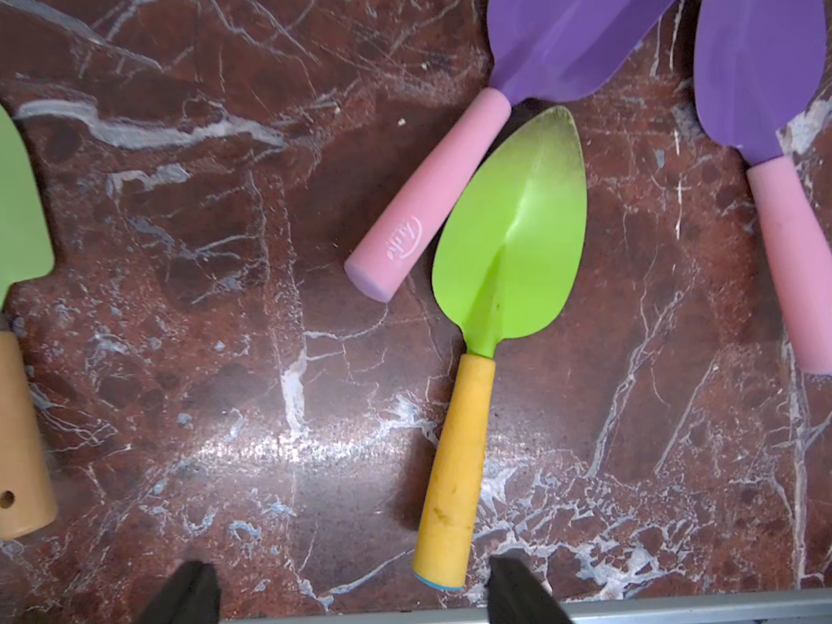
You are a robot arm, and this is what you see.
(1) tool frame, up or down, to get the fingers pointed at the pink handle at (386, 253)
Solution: Up
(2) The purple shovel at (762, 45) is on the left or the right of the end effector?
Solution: Right
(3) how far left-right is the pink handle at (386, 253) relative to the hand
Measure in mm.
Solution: Right: 16 millimeters
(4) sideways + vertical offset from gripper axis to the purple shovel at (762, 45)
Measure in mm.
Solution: Right: 204 millimeters; up: 100 millimeters
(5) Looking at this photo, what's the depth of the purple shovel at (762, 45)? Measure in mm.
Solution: 228 millimeters
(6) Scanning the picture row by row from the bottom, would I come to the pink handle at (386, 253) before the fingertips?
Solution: No
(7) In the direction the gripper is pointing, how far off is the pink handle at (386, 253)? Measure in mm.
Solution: 125 millimeters
